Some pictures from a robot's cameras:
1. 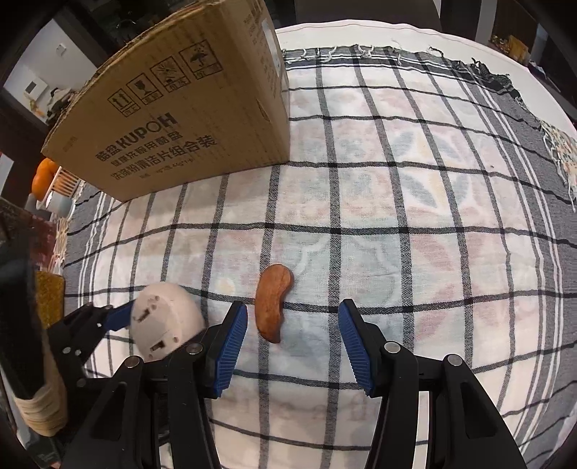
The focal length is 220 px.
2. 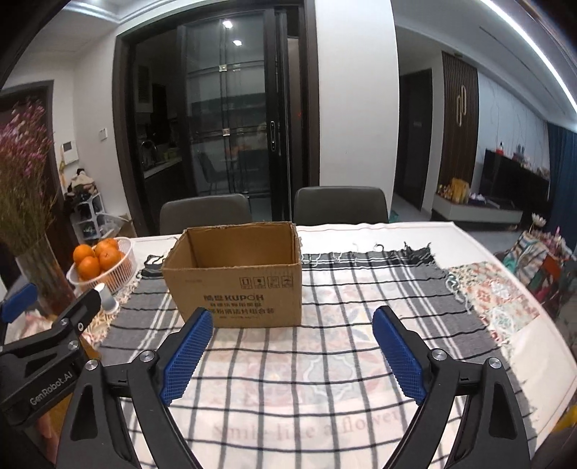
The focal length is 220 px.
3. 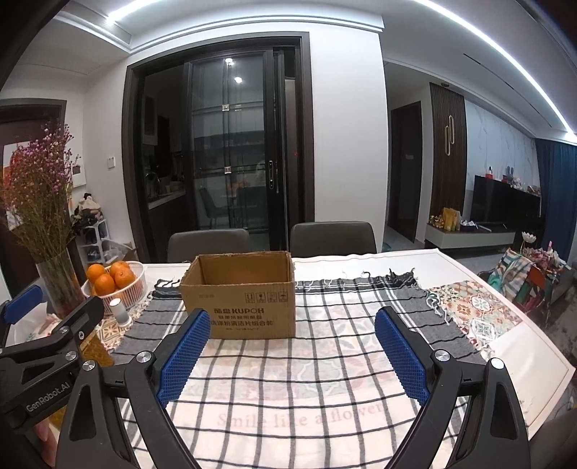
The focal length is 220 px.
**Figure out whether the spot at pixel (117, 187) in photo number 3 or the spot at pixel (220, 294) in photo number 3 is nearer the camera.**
the spot at pixel (220, 294) in photo number 3

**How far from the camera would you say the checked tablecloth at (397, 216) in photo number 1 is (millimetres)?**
157 mm

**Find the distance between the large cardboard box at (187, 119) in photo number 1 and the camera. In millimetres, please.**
123 mm

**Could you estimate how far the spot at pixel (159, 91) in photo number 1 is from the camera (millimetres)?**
92 mm

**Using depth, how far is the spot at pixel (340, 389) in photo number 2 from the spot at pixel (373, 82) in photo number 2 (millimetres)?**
1670 mm

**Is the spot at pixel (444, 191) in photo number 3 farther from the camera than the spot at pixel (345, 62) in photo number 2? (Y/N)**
Y

